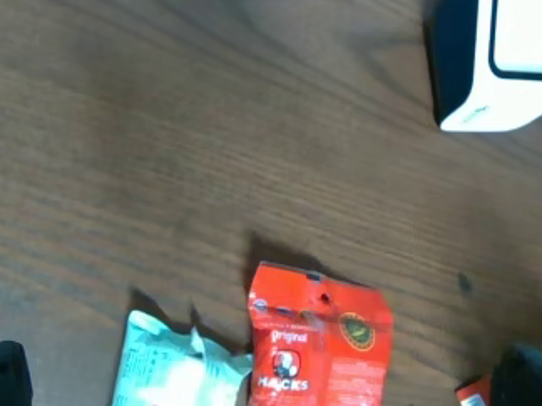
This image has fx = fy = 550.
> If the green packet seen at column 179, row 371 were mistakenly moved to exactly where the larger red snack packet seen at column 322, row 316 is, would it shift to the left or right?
right
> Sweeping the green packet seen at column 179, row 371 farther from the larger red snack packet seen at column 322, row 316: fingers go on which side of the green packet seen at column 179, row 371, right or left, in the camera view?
right
